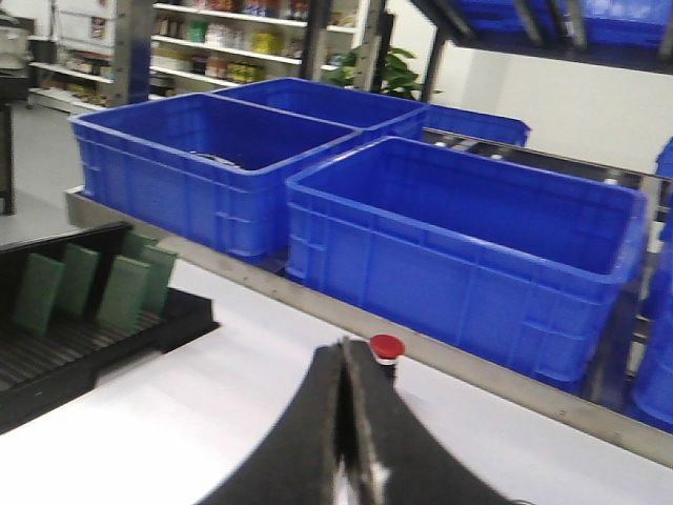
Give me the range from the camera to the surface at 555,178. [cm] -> 80.6 centimetres
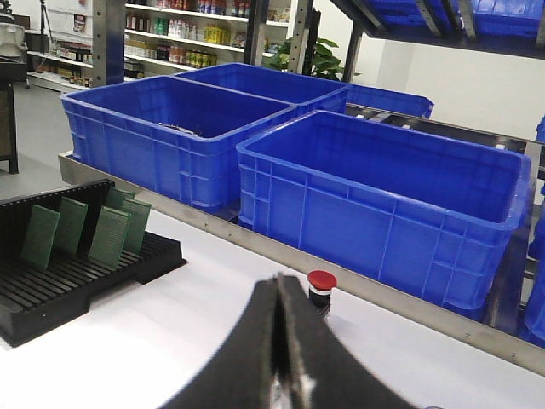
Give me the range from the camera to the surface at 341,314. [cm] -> 60.3 centimetres
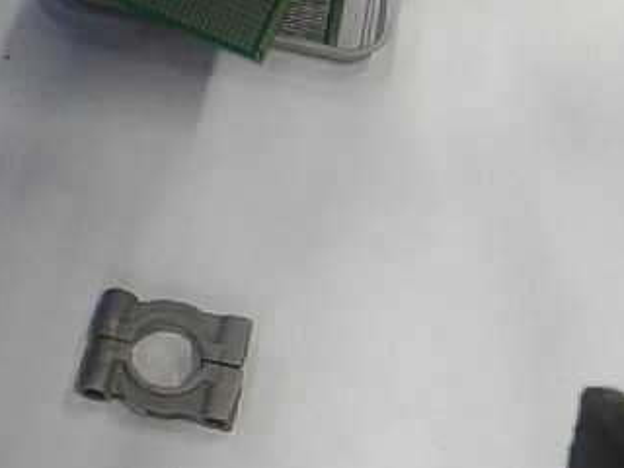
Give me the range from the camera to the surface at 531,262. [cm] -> 37.6 centimetres
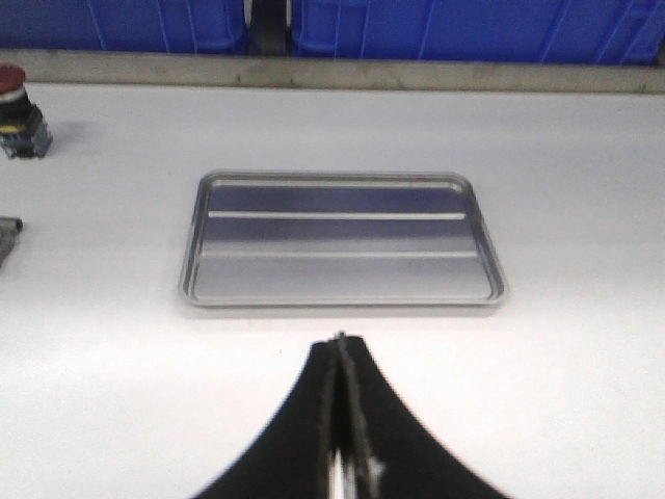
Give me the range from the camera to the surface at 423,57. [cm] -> 55.9 centimetres
